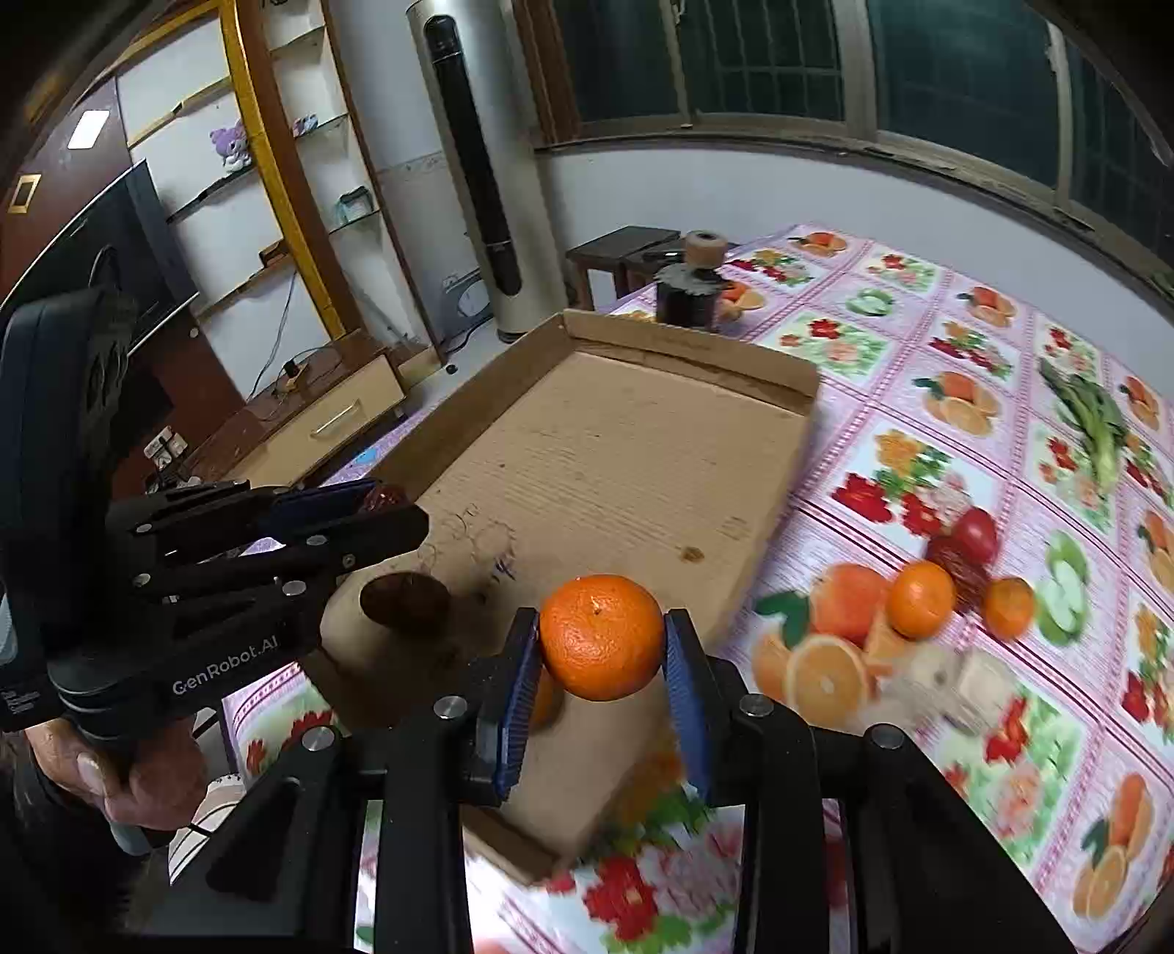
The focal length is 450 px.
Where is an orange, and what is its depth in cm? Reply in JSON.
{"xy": [601, 627], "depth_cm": 10.7}
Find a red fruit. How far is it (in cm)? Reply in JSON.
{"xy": [976, 534], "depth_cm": 17.5}
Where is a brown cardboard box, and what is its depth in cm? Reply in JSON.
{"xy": [642, 452], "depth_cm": 27.2}
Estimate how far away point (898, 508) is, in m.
0.222
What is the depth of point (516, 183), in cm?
148.2
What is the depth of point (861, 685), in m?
0.166
